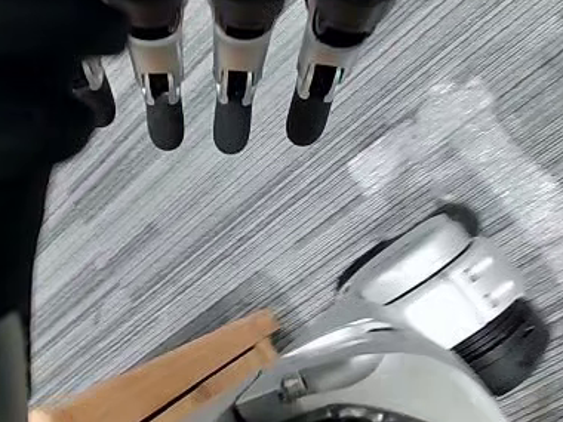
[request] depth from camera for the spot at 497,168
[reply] about 0.61 metres
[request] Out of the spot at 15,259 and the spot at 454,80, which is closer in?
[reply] the spot at 15,259
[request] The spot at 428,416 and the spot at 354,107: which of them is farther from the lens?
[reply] the spot at 354,107
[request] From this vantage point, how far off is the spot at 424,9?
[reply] about 0.64 metres
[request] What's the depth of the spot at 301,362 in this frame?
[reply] about 0.19 metres
